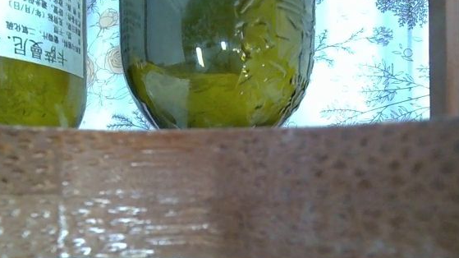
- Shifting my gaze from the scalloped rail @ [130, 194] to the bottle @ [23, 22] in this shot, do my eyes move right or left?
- Left.
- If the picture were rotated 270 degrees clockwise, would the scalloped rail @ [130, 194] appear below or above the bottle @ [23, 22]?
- Above.
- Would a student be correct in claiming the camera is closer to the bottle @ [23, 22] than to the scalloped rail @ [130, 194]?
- No.
